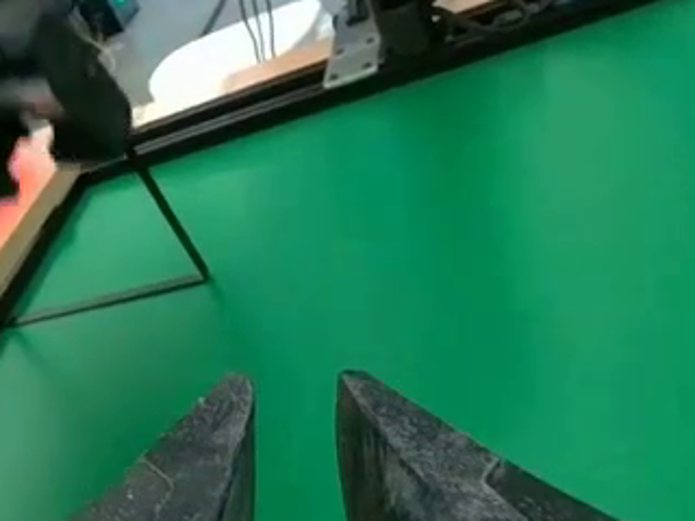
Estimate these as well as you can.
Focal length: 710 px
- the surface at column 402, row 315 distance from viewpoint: 417 mm
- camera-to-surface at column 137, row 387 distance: 448 mm
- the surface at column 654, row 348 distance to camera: 345 mm
